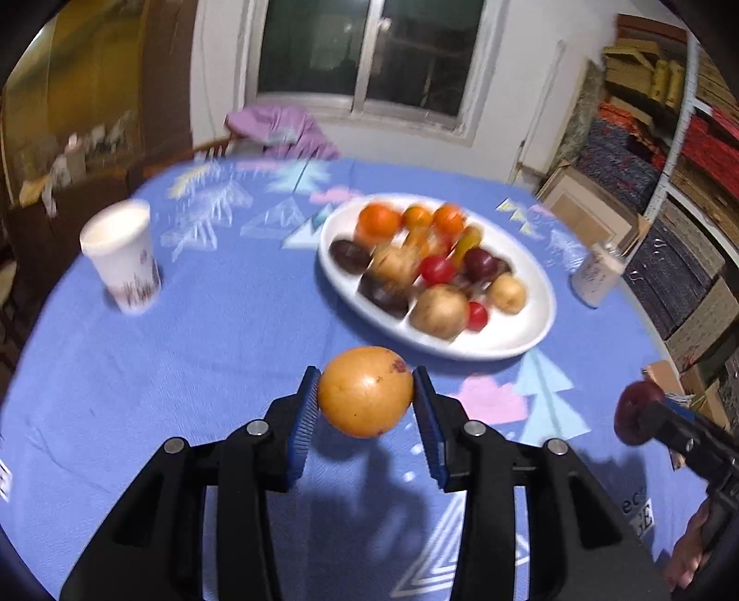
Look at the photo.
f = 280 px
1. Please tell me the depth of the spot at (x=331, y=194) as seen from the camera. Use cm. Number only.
40.1
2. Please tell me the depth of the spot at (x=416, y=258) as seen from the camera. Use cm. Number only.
24.8
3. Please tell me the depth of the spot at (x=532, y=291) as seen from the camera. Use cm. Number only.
27.7
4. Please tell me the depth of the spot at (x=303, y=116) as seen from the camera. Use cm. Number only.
85.1
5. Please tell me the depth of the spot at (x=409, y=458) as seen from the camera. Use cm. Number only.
16.7
